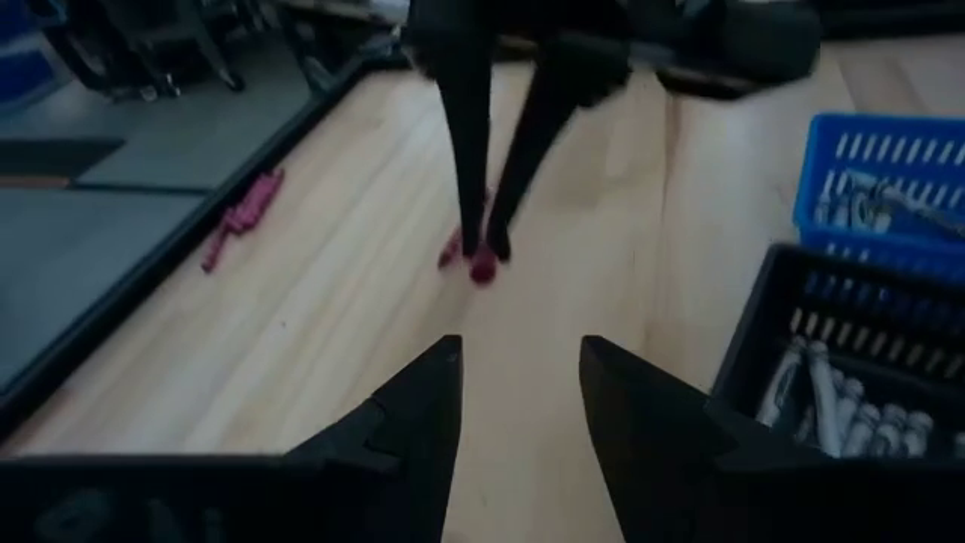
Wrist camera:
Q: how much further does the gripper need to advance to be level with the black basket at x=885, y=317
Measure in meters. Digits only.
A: 0.107
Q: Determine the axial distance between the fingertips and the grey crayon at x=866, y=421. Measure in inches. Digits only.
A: 3.3
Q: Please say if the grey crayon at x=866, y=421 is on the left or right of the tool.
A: right
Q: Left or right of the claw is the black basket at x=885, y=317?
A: right
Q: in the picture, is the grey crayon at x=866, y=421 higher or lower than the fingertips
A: lower
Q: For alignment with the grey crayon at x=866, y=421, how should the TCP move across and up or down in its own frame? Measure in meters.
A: 0.158 right, 0.078 down
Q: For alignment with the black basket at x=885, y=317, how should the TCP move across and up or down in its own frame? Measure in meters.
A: 0.174 right, 0.039 down
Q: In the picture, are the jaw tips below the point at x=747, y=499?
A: no
